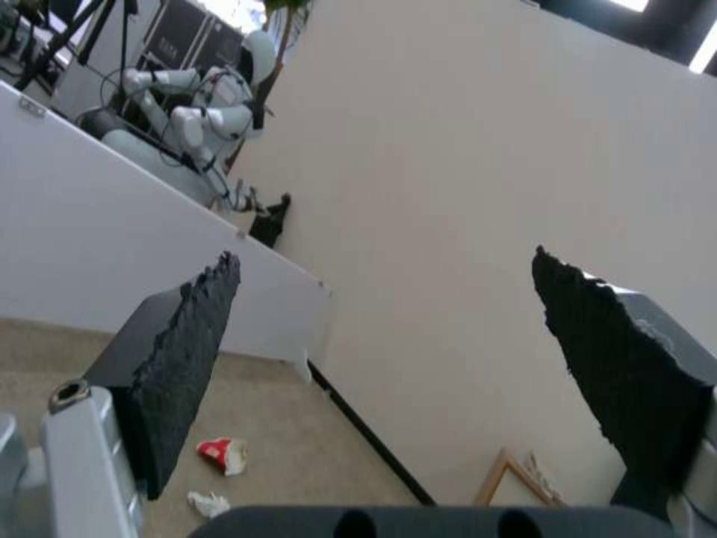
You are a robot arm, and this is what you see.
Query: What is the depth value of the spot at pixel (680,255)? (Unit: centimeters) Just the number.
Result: 164.7
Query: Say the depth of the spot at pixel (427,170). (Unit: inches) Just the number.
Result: 85.5
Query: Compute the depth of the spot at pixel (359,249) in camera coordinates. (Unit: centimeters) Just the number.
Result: 225.8
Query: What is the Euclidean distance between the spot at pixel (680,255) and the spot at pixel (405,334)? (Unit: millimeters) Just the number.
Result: 1307
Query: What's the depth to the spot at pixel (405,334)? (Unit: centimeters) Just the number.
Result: 206.0
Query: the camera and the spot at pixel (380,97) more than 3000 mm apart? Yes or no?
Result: no
